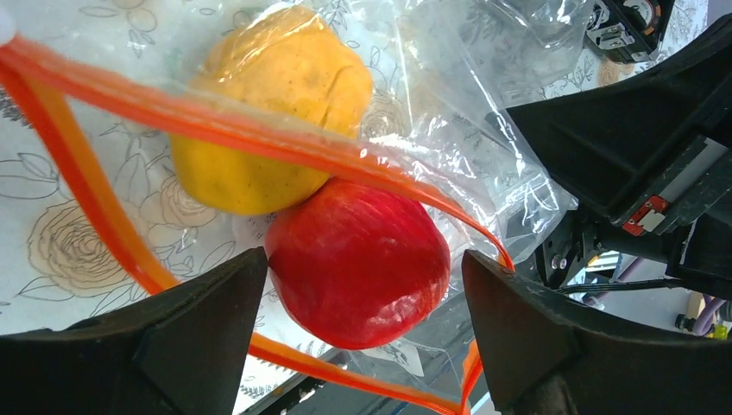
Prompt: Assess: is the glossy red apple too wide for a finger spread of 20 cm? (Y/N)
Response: N.

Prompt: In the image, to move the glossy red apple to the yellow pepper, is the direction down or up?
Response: up

